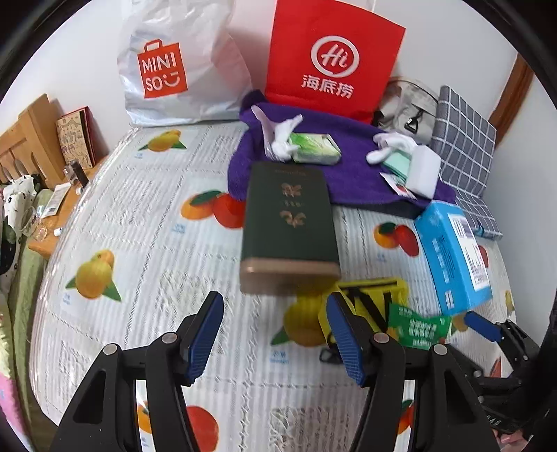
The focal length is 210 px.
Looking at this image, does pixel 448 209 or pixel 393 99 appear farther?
pixel 393 99

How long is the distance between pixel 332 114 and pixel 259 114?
0.158m

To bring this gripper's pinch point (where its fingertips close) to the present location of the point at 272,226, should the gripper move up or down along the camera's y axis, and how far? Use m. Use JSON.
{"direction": "up", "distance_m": 0.047}

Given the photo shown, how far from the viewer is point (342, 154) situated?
1.102ft

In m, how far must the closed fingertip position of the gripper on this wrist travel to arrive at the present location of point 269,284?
0.044

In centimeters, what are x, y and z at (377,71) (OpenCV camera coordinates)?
(18.8, -31.3, 26.5)

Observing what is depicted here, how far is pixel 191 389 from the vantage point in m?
0.147

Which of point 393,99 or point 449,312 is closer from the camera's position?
point 449,312

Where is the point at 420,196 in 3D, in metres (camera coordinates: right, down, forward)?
(0.244, -0.076, 0.295)

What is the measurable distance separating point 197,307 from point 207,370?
2.41 inches

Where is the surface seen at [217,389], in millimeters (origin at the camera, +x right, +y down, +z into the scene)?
(-51, 130, 151)

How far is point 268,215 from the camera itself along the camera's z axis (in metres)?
0.175

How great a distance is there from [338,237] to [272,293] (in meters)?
0.110

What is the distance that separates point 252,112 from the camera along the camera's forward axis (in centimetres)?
29.3

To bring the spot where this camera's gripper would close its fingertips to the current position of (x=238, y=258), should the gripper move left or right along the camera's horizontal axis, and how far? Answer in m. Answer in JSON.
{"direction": "left", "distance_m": 0.038}

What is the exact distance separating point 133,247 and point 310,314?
8.09 inches

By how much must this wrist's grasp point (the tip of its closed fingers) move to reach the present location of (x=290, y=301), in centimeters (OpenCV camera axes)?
(1.6, 2.4, 7.3)

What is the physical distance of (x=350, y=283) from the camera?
20.5 centimetres

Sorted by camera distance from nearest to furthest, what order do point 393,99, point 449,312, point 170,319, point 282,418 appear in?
point 282,418 → point 170,319 → point 449,312 → point 393,99

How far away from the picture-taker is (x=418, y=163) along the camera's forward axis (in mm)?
274

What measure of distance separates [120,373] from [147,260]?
17.2 cm

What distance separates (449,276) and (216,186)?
0.329 m

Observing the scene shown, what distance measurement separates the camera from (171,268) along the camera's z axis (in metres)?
0.202

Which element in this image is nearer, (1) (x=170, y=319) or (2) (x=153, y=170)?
(1) (x=170, y=319)

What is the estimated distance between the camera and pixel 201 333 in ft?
0.263

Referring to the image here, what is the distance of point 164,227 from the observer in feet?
0.734

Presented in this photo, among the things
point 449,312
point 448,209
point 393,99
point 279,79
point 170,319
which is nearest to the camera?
point 170,319
